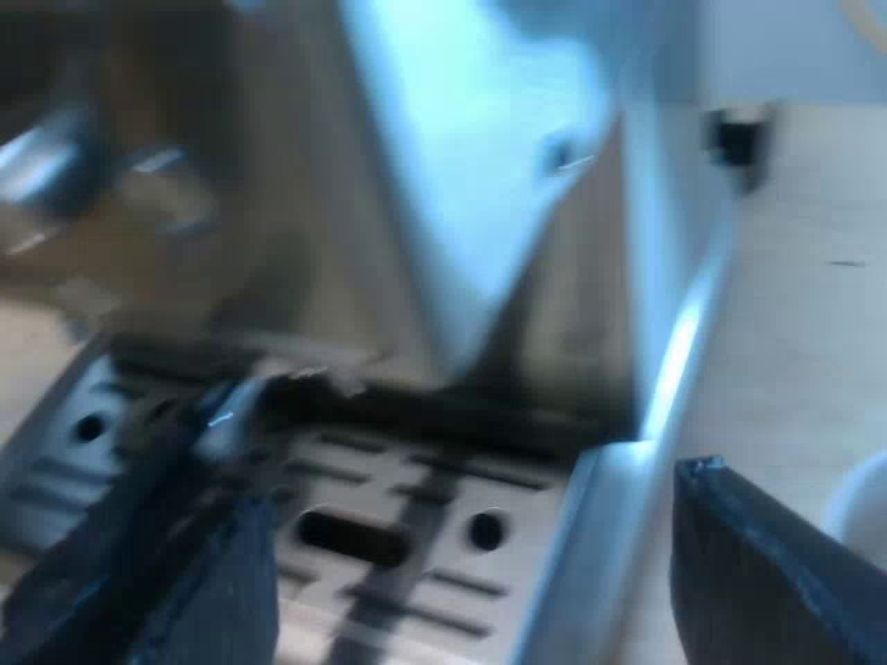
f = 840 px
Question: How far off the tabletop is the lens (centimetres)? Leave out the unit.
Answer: 36.9

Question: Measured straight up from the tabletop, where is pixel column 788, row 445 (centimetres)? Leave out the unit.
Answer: 0.0

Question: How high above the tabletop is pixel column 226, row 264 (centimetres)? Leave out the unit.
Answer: 26.3

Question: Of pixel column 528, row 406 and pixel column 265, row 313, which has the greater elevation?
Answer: pixel column 265, row 313

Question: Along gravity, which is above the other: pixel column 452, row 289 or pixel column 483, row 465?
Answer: pixel column 452, row 289

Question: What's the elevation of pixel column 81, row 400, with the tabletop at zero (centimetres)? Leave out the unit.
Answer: 5.6

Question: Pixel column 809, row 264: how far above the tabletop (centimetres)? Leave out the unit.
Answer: 0.0

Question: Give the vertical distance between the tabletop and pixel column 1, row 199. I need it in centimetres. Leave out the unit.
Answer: 28.4

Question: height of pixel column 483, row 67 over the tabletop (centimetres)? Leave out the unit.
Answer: 28.2

